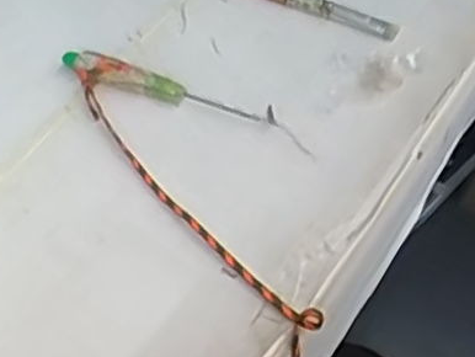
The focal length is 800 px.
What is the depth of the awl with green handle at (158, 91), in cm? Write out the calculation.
Edges: (61, 57), (277, 124)
Real size ≈ 11.5 cm
Apparent size = √((277 - 61)² + (124 - 57)²) = 226 px
Distance = focal length · real size / apparent size = 800 · 11.5 / 226 = 40.7 cm
